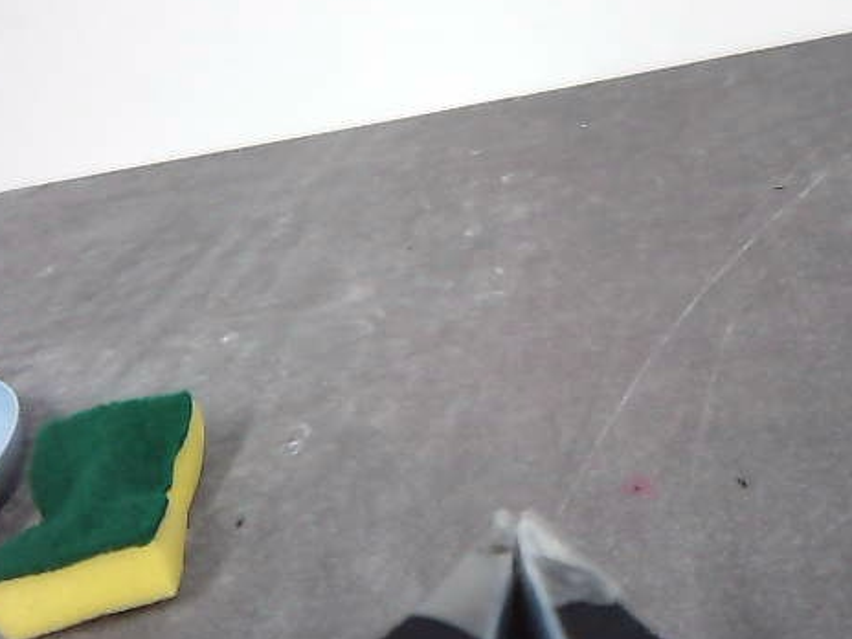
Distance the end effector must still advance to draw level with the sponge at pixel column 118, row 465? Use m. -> around 0.177m
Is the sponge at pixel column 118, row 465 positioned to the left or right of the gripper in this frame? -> left
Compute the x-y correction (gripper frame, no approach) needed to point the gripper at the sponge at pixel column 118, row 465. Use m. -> left 0.156m / down 0.077m
